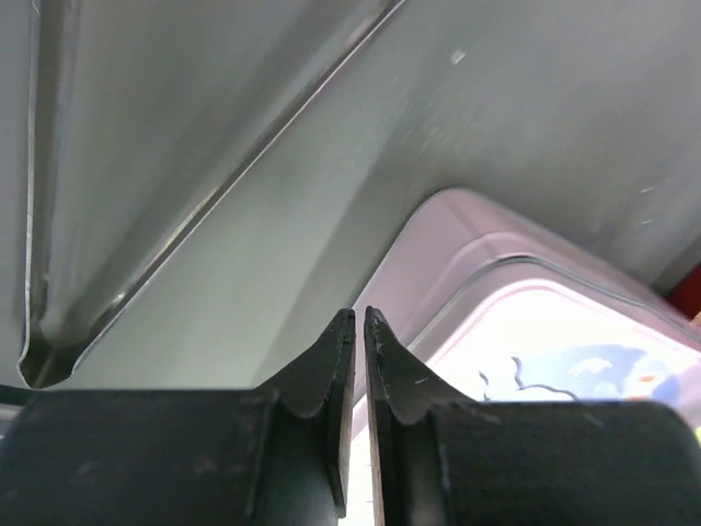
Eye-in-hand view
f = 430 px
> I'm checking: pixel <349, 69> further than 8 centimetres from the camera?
yes
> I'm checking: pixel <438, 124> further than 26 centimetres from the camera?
no
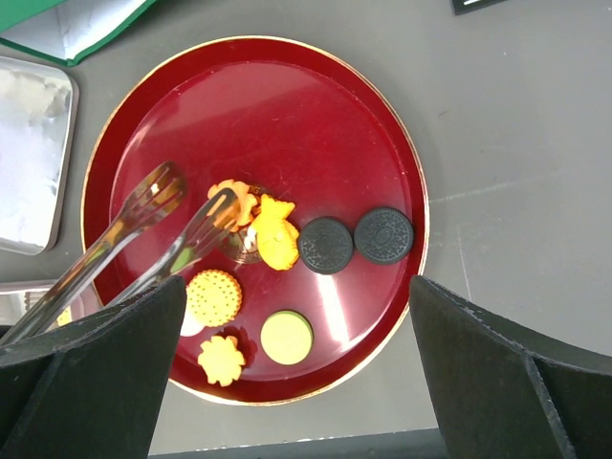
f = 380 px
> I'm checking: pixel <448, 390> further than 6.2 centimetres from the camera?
yes
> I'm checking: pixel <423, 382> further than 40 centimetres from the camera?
no
